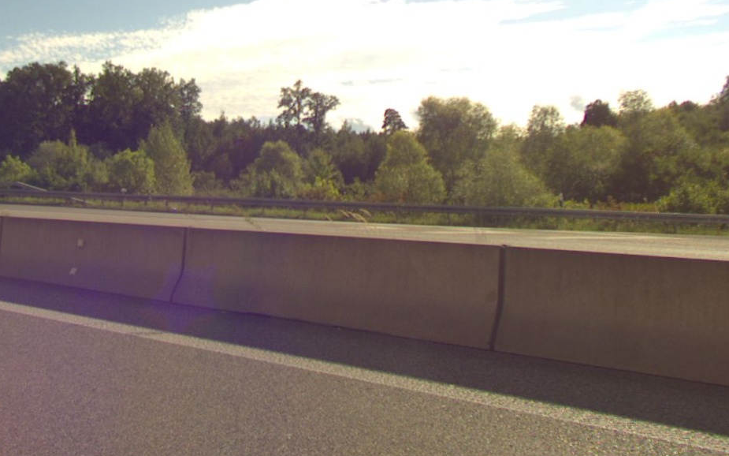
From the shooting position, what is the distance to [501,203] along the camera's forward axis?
34510 mm

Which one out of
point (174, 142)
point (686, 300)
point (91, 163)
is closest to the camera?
point (686, 300)

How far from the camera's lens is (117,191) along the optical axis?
42.4 m

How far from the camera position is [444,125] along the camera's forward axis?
46692 mm

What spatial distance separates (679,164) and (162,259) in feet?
145

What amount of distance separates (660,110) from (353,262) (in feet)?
181

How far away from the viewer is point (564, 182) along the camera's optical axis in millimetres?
53194

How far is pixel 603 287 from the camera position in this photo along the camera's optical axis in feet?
20.8

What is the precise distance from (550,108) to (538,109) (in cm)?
102

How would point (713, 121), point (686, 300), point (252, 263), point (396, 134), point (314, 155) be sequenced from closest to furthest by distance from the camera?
1. point (686, 300)
2. point (252, 263)
3. point (396, 134)
4. point (314, 155)
5. point (713, 121)

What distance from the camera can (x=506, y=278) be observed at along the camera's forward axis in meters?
6.66

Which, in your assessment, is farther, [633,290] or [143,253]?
[143,253]

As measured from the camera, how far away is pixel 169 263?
8.50 metres

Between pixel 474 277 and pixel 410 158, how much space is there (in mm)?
31717

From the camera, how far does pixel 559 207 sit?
3500 cm

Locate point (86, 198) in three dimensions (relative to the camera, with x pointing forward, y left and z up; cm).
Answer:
(3820, 1403, 134)

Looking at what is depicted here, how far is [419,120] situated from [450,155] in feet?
11.6

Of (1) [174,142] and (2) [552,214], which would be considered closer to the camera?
(2) [552,214]

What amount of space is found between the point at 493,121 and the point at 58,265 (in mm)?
40529

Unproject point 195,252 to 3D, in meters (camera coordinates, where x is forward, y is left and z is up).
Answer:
(8.31, 1.81, -0.27)

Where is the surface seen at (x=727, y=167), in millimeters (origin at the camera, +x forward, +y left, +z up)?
(46997, -19098, 3359)

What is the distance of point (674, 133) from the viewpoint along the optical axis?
5865 centimetres
